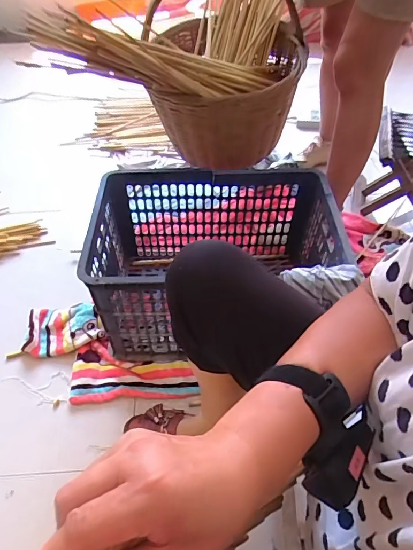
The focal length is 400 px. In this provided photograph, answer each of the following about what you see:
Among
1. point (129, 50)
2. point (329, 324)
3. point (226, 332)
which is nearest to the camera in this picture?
point (329, 324)

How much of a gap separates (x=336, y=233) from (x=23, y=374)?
2.380 feet

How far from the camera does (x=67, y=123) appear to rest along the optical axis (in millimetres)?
1550

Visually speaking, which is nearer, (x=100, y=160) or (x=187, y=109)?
(x=187, y=109)

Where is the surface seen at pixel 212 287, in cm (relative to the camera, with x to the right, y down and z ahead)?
(0.7, 1.4, 45.1)

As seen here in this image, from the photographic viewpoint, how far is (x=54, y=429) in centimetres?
78.5

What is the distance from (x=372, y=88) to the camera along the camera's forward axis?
3.095 ft

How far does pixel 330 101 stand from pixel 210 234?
63.0 cm

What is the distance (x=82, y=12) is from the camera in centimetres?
158.6

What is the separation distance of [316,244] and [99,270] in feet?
1.60

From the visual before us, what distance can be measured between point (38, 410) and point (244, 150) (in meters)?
0.77

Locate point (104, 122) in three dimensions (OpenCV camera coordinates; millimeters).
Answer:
(-368, -551, 1449)

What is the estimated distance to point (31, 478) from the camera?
2.361ft

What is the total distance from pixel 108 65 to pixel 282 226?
1.728 ft

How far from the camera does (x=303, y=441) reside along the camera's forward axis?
268 mm

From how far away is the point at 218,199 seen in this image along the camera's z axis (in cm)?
94.2

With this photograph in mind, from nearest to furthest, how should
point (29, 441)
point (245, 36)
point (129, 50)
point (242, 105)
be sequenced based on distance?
point (129, 50)
point (29, 441)
point (242, 105)
point (245, 36)

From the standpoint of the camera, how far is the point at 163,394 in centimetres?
83.0

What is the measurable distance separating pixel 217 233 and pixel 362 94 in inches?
18.07

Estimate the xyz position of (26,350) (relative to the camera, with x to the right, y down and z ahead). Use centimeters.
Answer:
(-40.9, 17.2, 88.5)

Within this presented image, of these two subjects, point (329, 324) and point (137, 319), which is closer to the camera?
point (329, 324)

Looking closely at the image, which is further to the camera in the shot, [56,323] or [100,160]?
[100,160]

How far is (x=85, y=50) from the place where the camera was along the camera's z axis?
27.31 inches
